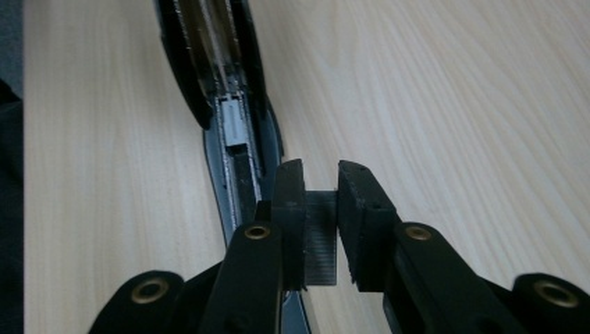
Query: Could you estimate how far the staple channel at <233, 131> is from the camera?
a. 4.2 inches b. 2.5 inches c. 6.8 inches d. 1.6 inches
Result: c
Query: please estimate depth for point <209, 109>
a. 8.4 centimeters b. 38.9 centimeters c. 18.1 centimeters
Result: c
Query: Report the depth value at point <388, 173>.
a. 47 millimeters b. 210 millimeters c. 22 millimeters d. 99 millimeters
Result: b
